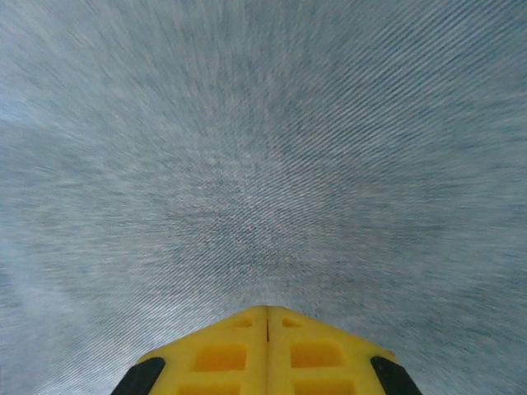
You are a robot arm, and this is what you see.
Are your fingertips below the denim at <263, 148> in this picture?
Yes.
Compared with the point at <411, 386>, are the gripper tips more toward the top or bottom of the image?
Top.
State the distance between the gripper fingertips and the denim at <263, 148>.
5.4 cm.
